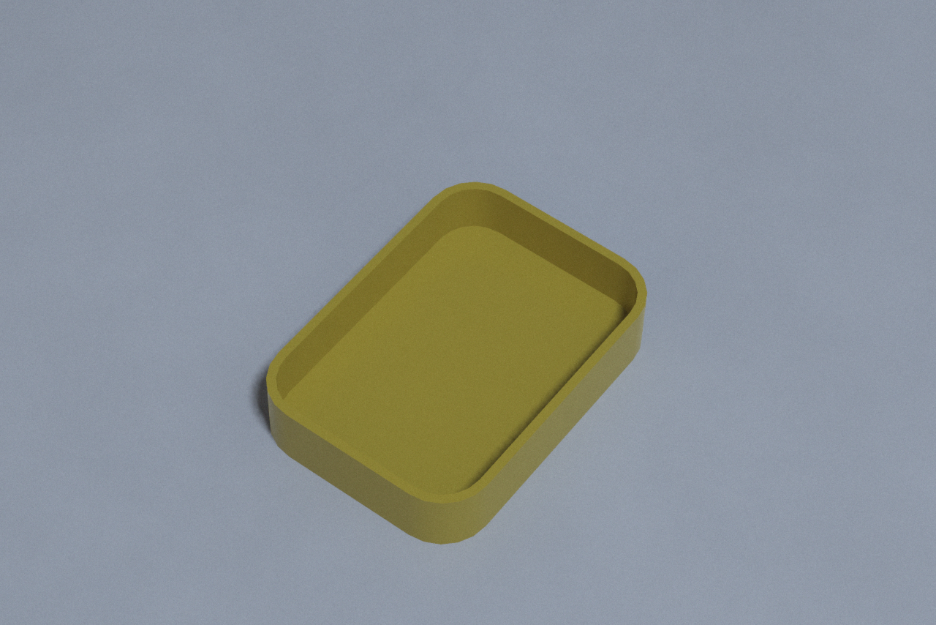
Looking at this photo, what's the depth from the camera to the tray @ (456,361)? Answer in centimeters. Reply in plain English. In this image, the depth of the tray @ (456,361) is roughly 62.3 cm.
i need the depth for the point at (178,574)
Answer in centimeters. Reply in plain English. From where the picture was taken, the point at (178,574) is about 58.7 cm away.
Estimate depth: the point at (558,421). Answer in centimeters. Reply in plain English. From the lens, the point at (558,421) is about 60.2 cm away.
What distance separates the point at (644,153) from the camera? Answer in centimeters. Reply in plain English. Along the camera's viewing axis, the point at (644,153) is 67.1 cm out.
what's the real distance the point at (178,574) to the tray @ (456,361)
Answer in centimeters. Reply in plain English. A straight line from the point at (178,574) to the tray @ (456,361) would be 9.1 cm long.
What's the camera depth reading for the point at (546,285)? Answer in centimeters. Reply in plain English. Along the camera's viewing axis, the point at (546,285) is 63.8 cm out.
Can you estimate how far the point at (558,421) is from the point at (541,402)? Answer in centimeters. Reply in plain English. Taking depth into account, the point at (541,402) and the point at (558,421) are 1.4 cm apart.
